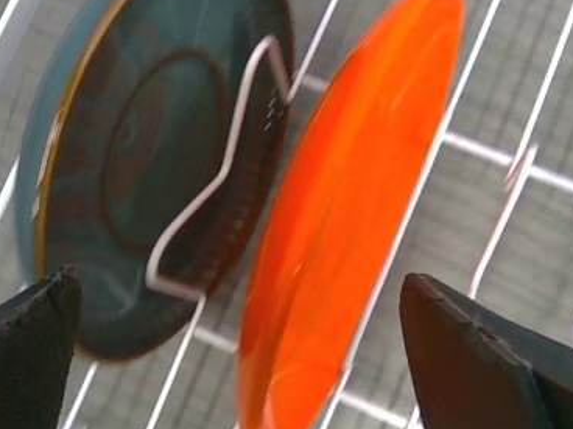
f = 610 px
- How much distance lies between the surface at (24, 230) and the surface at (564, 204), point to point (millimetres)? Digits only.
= 218
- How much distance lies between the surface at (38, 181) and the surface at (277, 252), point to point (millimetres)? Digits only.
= 57
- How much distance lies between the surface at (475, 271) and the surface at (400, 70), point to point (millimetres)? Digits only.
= 147
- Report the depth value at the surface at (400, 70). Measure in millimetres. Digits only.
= 135
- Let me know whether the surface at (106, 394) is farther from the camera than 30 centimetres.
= Nope.
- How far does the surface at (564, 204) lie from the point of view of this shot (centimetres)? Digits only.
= 26.3
